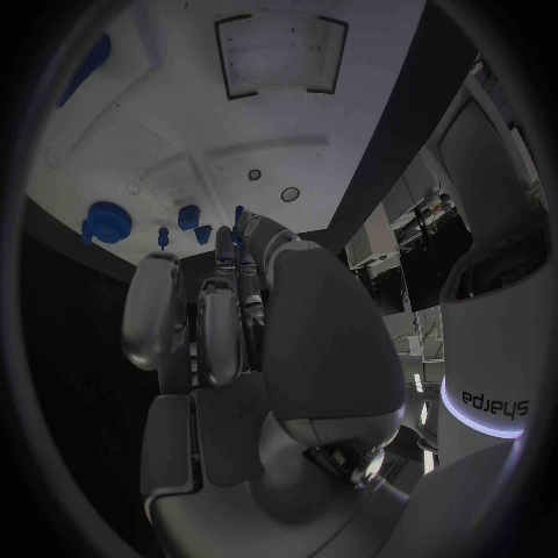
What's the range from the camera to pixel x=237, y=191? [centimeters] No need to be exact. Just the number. 16
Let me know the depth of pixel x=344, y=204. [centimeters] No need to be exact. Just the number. 22
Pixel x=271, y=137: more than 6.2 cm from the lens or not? yes
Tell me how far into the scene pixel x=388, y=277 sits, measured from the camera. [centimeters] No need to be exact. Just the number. 133
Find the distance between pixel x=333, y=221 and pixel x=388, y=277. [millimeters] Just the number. 1492
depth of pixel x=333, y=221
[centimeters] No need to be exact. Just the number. 27
